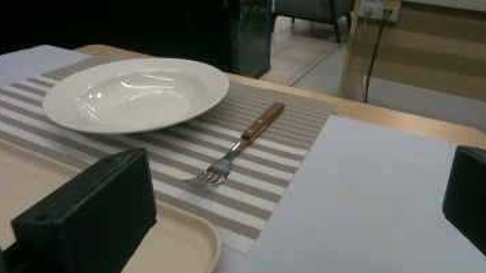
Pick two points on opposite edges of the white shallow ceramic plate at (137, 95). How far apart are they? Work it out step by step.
Physical size ~ 20.4 cm
Edge pixels: (46, 95), (224, 95)
Size in the image = 224 - 46 = 178 px
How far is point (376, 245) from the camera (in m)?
0.240
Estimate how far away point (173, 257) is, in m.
0.220
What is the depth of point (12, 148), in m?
0.297
